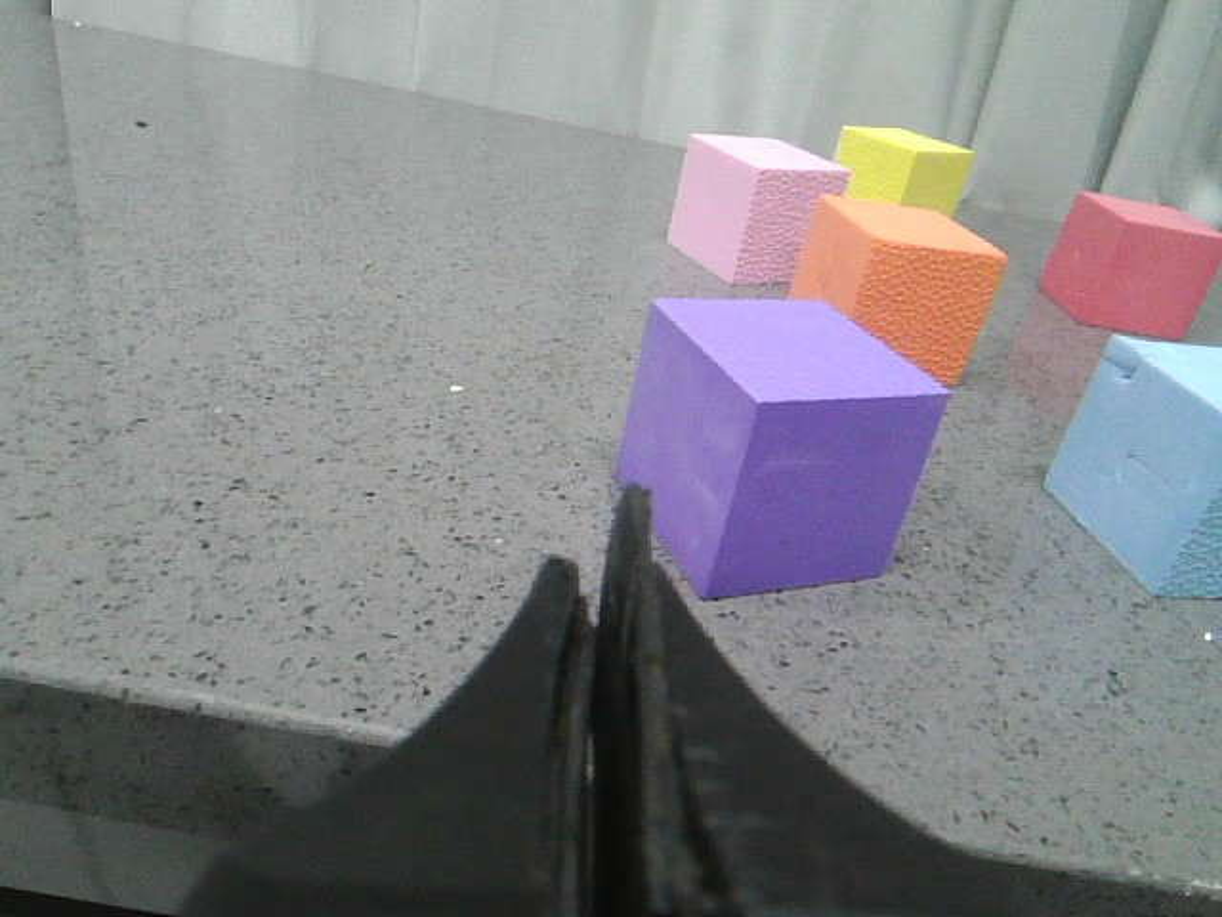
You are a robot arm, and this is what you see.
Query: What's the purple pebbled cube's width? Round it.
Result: Approximately 3 inches.
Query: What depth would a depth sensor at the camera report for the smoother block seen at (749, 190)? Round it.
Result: It's 18 inches away.
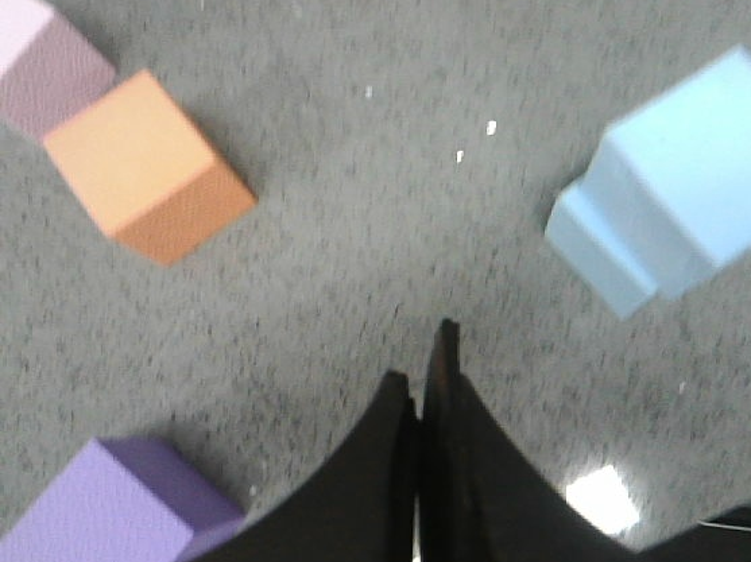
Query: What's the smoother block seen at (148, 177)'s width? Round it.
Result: Approximately 2 inches.
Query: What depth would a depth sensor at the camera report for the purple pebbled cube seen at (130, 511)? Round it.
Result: It's 10 inches away.
